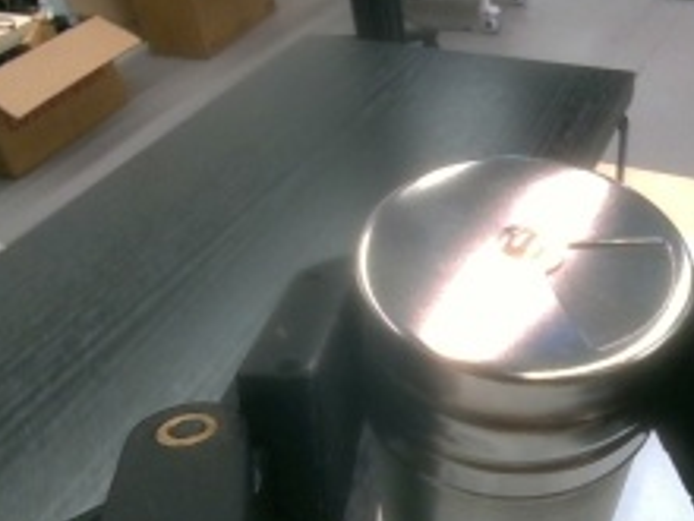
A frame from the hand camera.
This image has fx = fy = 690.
1. If I'm looking through this camera, how far away is the steel canister at pixel <512, 396>? Roughly is fine.
Estimated at 7 cm.
2. Camera distance of the spot at <159, 383>? Roughly is fine.
Estimated at 22 cm.
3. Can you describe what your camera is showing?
A shiny metal container with a round lid stands close to me at the lower right, with dark gripper parts beside it. Behind it is a long dark tabletop, and open floor with cardboard boxes lies beyond. A bright reflection runs across the lid.
4. Tell me the distance from the viewpoint to the spot at <600, 462>. Roughly is fine.
Estimated at 8 cm.
5. Estimate the true distance between the steel canister at pixel <512, 396> and the spot at <228, 484>. Roughly is fine.
Around 3 cm.
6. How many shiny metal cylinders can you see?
I can see one shiny metal cylinder.
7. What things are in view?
I see a shiny metal canister, black gripper parts, a dark table and some cardboard boxes on a grey floor.
